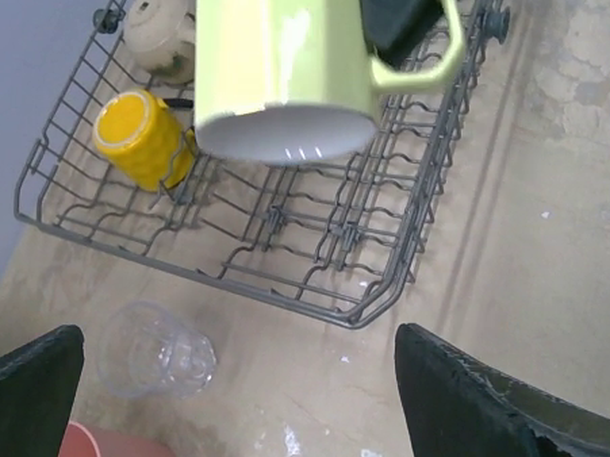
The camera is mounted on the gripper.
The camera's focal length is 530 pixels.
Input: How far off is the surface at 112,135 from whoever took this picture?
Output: 54.6 centimetres from the camera.
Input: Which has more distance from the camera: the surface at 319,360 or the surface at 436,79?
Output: The surface at 319,360, it's more distant.
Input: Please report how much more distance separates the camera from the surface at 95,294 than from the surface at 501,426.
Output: Looks like 50.8 centimetres.
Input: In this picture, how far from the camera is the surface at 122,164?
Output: Depth: 55.7 centimetres.
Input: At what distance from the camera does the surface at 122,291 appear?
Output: Around 58.1 centimetres.
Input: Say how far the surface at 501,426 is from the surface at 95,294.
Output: Just about 57.9 centimetres.
